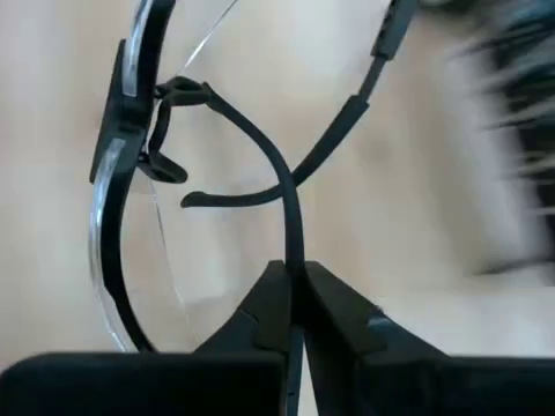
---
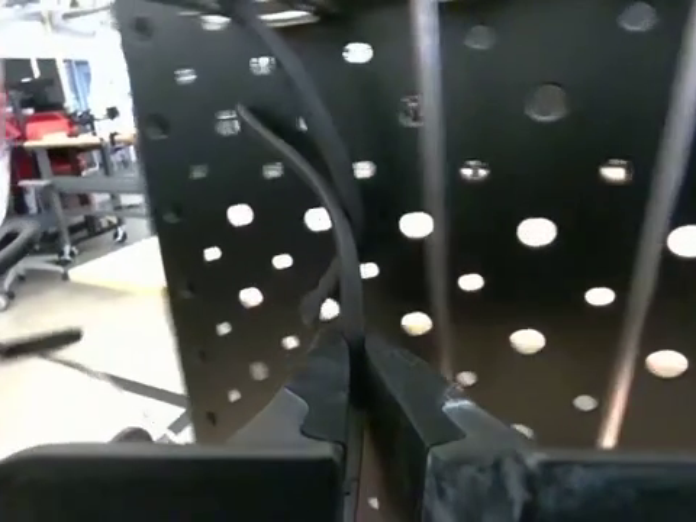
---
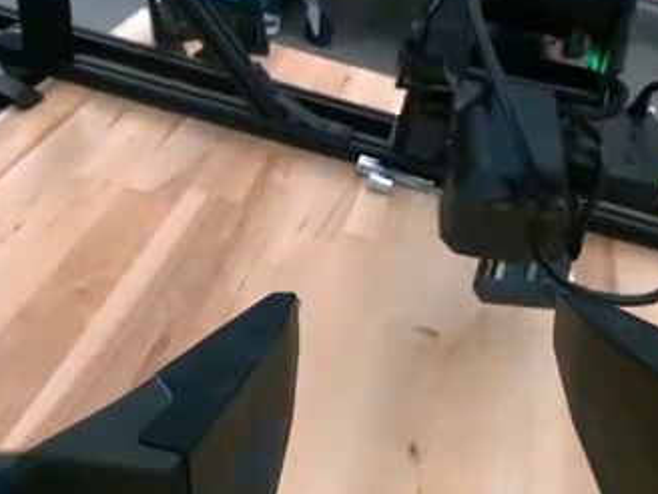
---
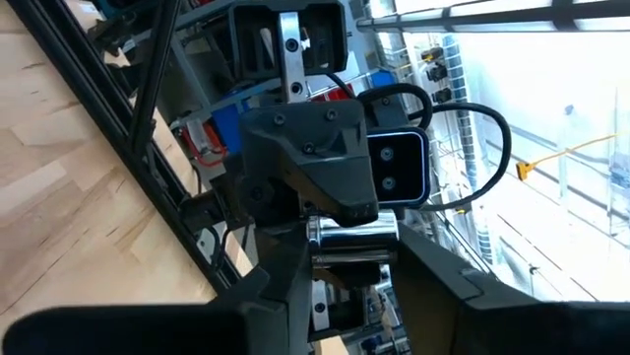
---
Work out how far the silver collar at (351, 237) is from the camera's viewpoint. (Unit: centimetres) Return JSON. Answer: {"value_cm": 9.3}
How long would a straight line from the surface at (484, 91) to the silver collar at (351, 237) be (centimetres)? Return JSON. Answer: {"value_cm": 415.9}
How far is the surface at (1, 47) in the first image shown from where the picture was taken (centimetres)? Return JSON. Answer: {"value_cm": 18.3}
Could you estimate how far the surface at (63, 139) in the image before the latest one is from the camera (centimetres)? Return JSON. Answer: {"value_cm": 55.3}
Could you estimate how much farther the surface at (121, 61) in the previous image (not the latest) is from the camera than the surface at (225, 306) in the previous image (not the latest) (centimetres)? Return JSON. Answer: {"value_cm": 18.8}
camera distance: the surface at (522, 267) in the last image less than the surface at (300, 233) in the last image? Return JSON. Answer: {"value": false}
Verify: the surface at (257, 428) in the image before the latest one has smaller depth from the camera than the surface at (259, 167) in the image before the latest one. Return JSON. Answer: {"value": true}
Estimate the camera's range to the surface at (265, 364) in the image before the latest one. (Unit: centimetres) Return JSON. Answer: {"value_cm": 8.2}
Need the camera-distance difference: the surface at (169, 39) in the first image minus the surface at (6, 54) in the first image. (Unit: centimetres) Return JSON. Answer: {"value_cm": 4.8}
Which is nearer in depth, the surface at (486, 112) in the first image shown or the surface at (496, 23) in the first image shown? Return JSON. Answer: {"value": "surface at (496, 23) in the first image shown"}
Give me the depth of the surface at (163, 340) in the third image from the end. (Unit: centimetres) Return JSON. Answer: {"value_cm": 237.0}
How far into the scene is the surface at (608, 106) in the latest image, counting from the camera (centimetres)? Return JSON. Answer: {"value_cm": 223.0}
